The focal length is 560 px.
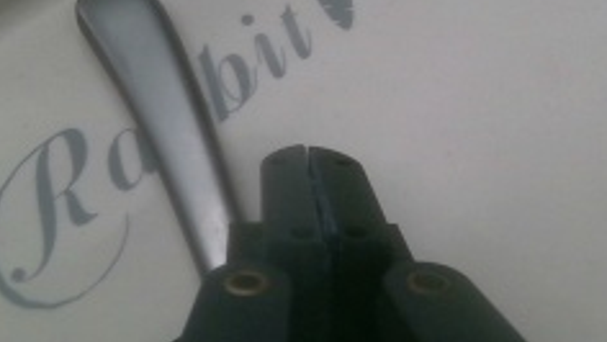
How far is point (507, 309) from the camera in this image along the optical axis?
0.115 meters

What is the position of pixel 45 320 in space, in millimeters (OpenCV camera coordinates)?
(-50, 29, 104)

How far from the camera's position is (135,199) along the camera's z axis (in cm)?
11.3

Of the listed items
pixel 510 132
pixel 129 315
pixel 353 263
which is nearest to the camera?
pixel 353 263

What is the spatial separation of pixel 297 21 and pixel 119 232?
0.062 metres

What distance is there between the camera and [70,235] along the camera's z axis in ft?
0.359

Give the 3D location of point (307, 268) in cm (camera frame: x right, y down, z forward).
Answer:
(0.0, 1.3, 7.6)

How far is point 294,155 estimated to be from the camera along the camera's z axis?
0.099 metres

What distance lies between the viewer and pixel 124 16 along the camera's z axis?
120 millimetres

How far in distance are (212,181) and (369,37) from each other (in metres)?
0.050

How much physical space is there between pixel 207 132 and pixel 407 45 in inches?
1.99

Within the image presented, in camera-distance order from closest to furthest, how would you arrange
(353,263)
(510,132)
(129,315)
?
1. (353,263)
2. (129,315)
3. (510,132)

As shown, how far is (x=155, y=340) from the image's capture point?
105mm

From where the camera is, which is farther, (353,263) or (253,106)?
(253,106)

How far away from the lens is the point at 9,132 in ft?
0.374

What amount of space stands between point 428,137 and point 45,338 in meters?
0.088

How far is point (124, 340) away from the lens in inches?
4.13

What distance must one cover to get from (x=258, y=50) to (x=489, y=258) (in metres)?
0.066

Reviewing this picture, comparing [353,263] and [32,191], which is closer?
[353,263]

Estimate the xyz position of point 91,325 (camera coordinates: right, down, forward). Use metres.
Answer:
(-0.041, 0.030, 0.105)

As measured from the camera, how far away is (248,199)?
0.336ft

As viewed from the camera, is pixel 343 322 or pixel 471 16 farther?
pixel 471 16
